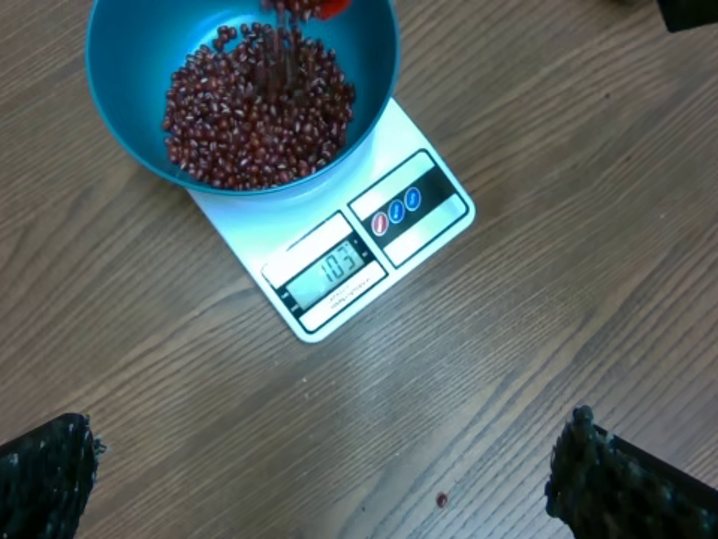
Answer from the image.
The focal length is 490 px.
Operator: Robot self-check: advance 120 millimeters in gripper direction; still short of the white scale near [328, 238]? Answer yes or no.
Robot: Yes.
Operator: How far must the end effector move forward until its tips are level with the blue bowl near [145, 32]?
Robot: About 259 millimeters.
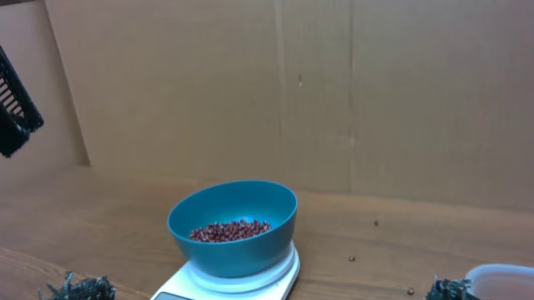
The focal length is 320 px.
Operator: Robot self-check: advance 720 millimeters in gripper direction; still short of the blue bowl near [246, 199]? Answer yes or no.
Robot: No.
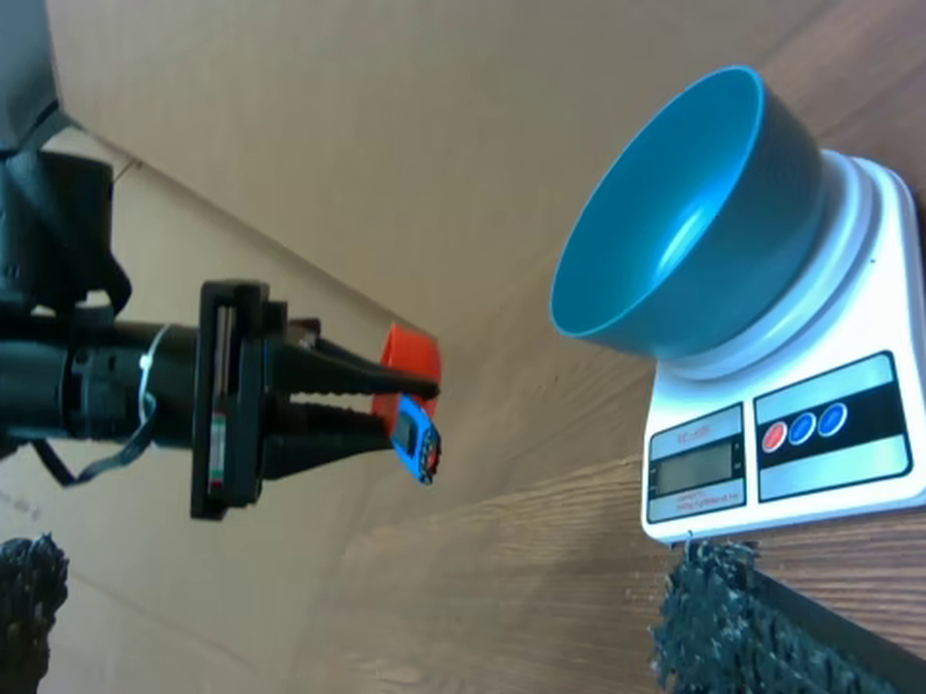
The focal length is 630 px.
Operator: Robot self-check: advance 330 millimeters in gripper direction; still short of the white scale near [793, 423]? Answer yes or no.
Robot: No.
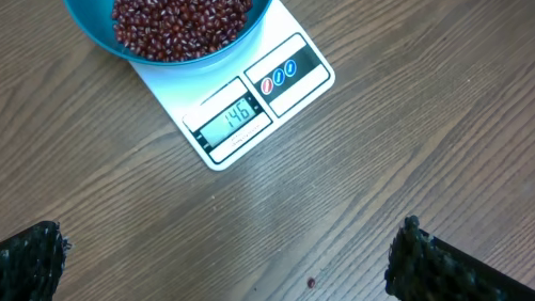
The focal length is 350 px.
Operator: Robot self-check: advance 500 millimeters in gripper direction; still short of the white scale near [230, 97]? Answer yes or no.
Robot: No.
